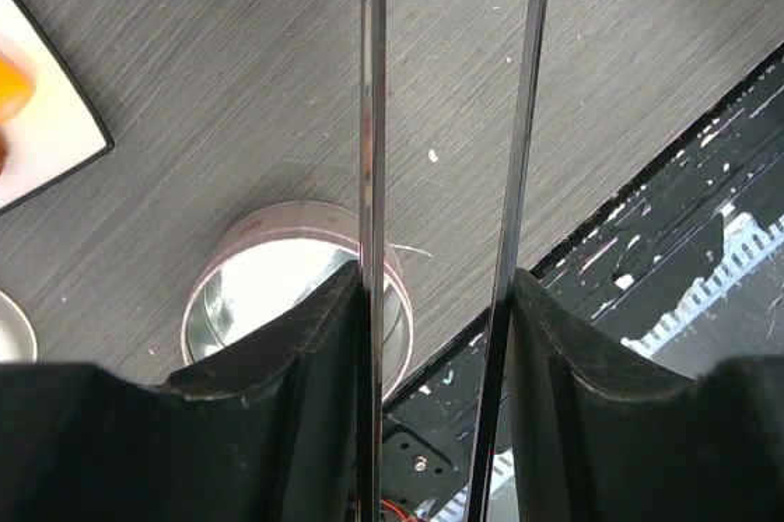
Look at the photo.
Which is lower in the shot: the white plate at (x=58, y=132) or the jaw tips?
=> the jaw tips
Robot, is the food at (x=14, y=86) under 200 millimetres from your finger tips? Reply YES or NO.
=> NO
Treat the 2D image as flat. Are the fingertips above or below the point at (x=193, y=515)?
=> above
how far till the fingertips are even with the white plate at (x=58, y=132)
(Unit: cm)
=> 14.6 centimetres
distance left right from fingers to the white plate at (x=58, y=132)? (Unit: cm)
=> left: 21.3 centimetres
